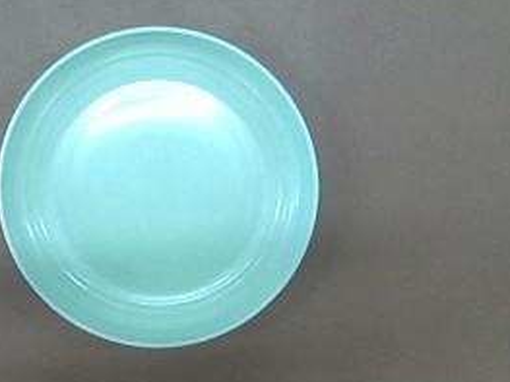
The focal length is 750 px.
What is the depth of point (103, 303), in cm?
48.6
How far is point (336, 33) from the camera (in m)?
0.473
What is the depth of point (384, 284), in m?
0.497
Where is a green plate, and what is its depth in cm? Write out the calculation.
Pixel: (158, 177)
Endpoints: (158, 28), (158, 346)
Apparent span = 346 − 28 = 318 px
True span ≈ 19.7 cm
Distance from the camera = focal length × true span ÷ apparent span = 750 × 19.7 ÷ 318 = 46.5 cm
